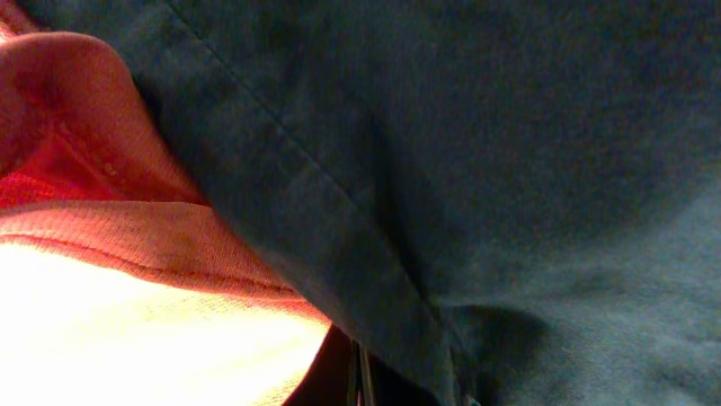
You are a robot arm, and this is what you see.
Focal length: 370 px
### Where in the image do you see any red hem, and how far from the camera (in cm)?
<68, 124>, 7.3 centimeters

